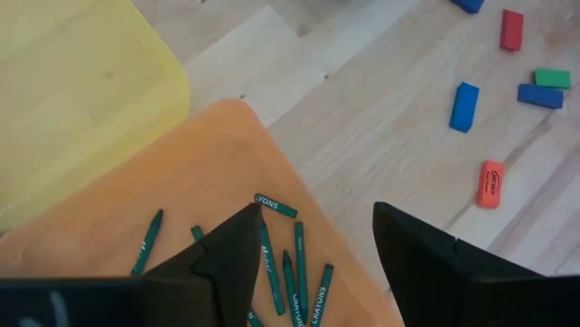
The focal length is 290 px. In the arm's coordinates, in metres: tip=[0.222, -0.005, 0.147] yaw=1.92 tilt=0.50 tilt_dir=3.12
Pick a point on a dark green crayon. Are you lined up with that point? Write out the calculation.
Dark green crayon: pixel (278, 207)
Where the gripper would land: (271, 207)
Gap right in the picture ≈ 0.007 m
Gap up in the picture ≈ -0.001 m
Picture right, in the arm's axes = (cos(yaw), sin(yaw)) = (cos(1.92), sin(1.92)) = (-0.342, 0.940)
Picture up, in the arm's axes = (-sin(yaw), cos(yaw)) = (-0.940, -0.342)
Move = gap right * picture right + gap up * picture up = 0.007 * (-0.342, 0.940) + (-0.001) * (-0.940, -0.342) = (-0.001, 0.007) m
New position = tip + move = (0.222, -0.005) + (-0.001, 0.007) = (0.221, 0.002) m
Length of the move = sqrt((-0.001)^2 + 0.007^2) = 0.007 m
Lined up (within 0.02 m)? 0.007 < 0.02, so yes
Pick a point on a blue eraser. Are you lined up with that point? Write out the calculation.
Blue eraser: pixel (468, 91)
Where the gripper would land: (271, 207)
Gap right in the picture ≈ 0.205 m
Gap up in the picture ≈ 0.117 m
Picture right, in the arm's axes = (cos(yaw), sin(yaw)) = (cos(1.92), sin(1.92)) = (-0.342, 0.940)
Picture up, in the arm's axes = (-sin(yaw), cos(yaw)) = (-0.940, -0.342)
Move = gap right * picture right + gap up * picture up = 0.205 * (-0.342, 0.940) + 0.117 * (-0.940, -0.342) = (-0.180, 0.153) m
New position = tip + move = (0.222, -0.005) + (-0.180, 0.153) = (0.042, 0.148) m
Length of the move = sqrt((-0.180)^2 + 0.153^2) = 0.236 m
Lined up (within 0.02 m)? 0.236 >= 0.02, so no
